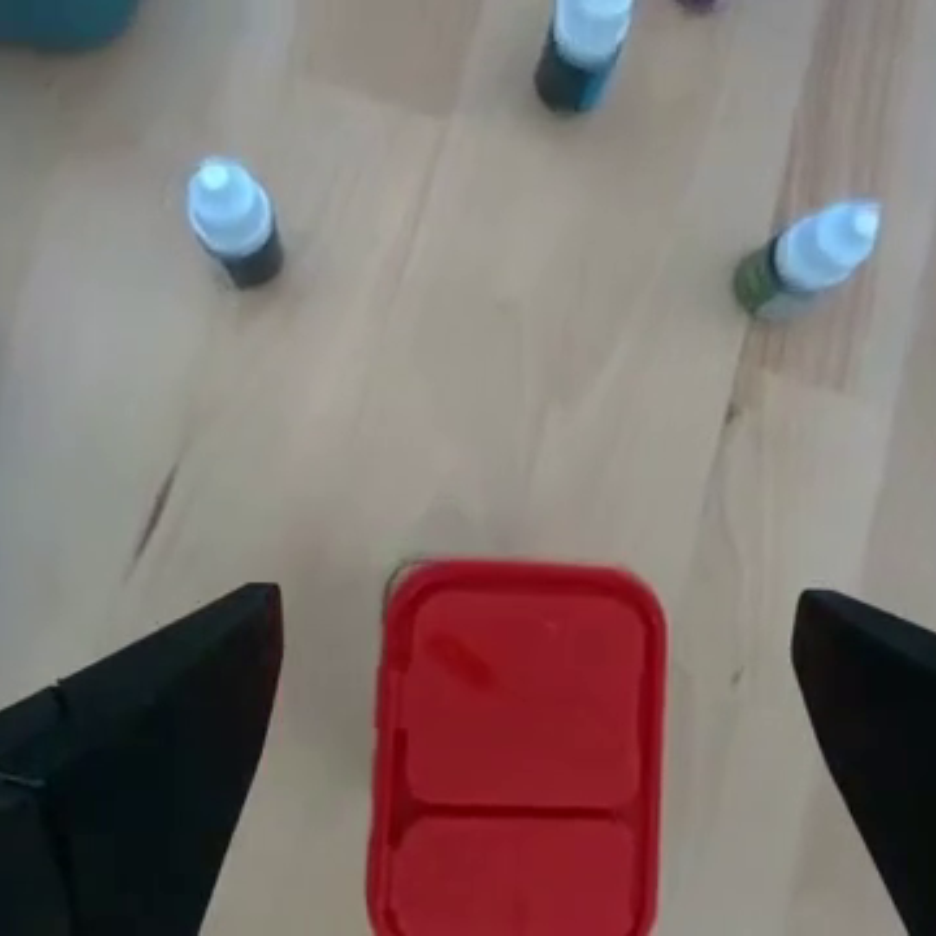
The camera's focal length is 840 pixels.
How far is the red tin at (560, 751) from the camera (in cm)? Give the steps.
True span ≈ 4.7 cm
Edge pixels: (379, 745), (662, 755)
Span in pixels = √((662 − 379)² + (755 − 745)²) = 283 px
Distance from the camera = focal length × true span / span in pixels = 840 × 4.7 / 283 = 14.0 cm
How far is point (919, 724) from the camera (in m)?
0.081
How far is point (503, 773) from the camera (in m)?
0.134
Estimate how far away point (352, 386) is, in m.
0.220
